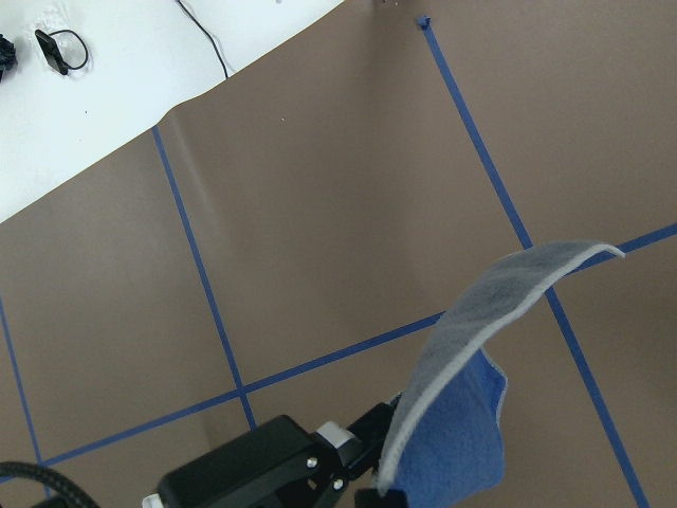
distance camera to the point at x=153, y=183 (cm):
71
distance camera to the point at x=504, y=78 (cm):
54
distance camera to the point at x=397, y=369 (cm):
57
